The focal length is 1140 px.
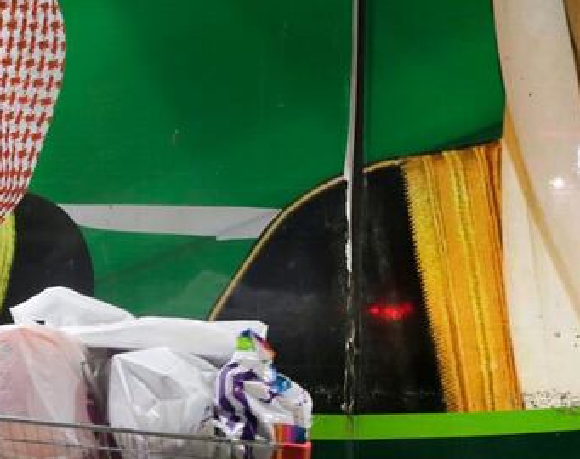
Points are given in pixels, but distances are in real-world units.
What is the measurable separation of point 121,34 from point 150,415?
1803 mm

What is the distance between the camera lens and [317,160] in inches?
148

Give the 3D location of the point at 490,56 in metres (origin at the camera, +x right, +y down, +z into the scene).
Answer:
(0.65, -0.55, 3.64)

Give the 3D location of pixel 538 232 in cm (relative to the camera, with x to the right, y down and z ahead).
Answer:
(79, 1, 360)

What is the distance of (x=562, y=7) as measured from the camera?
3.59m

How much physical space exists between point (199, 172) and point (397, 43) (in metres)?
0.79

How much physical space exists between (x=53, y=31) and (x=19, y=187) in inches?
22.1

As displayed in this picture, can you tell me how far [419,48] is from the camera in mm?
3689

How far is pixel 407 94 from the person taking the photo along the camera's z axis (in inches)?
146

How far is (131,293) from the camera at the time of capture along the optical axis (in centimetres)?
394

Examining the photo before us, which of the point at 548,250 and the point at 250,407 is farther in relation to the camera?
the point at 548,250

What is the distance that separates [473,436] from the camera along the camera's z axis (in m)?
3.63

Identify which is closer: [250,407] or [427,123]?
[250,407]

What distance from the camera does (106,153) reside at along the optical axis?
397cm

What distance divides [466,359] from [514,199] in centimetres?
53

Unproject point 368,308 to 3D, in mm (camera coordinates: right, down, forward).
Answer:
(256, 257, 3718)

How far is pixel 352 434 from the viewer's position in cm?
374

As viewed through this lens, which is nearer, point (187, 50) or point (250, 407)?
point (250, 407)

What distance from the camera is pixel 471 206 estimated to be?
3.64 metres

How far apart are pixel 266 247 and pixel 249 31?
2.39 ft

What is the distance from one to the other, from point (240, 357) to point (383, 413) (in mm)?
1192
